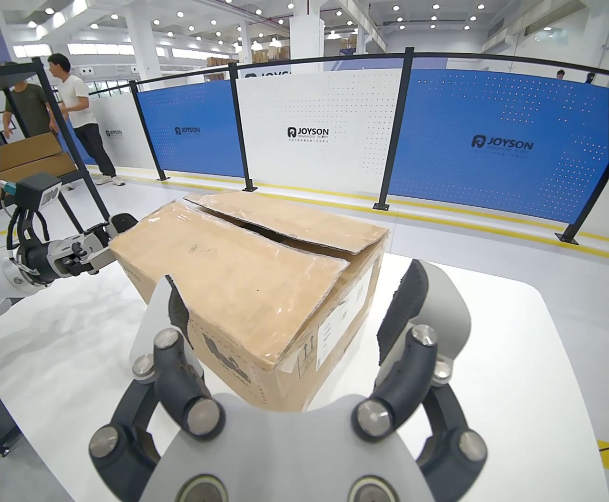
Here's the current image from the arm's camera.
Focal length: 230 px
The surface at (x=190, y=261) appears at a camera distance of 25.6cm.
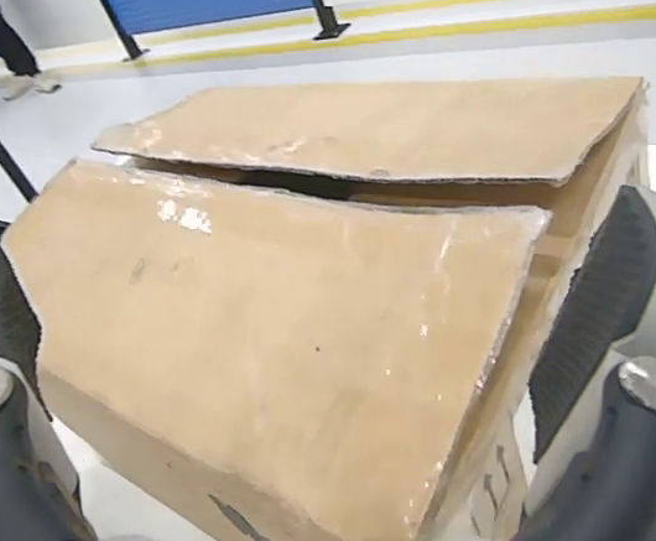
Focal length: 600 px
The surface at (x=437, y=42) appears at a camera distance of 218.7cm.
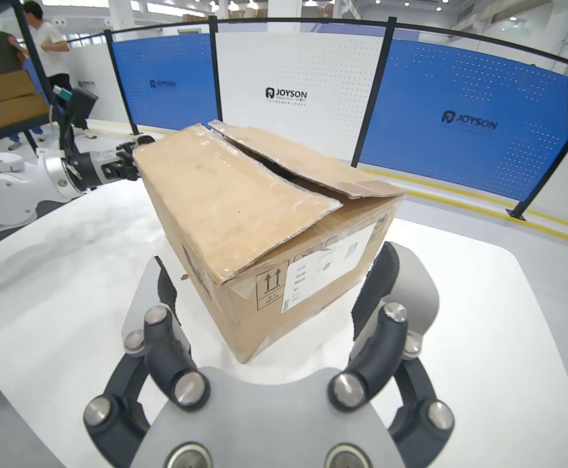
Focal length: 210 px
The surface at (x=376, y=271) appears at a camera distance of 9.7cm.
